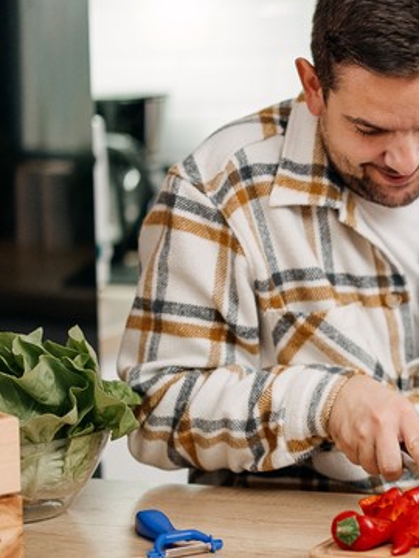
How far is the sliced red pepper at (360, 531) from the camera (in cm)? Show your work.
Opposite edges: (330, 524), (389, 541)
Real span ≈ 7.0 cm
Apparent span = sqrt((389 - 330)^2 + (541 - 524)^2) = 61 px
Focal length ≈ 1610 px
Distance from the camera = focal length * real span / apparent span = 1610 * 7.0 / 61 = 184.8 cm
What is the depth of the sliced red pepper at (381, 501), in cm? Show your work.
Opposite edges: (360, 509), (402, 493)
Real span ≈ 5.4 cm
Apparent span = sqrt((402 - 360)^2 + (509 - 493)^2) = 45 px
Distance from the camera = focal length * real span / apparent span = 1610 * 5.4 / 45 = 193.2 cm
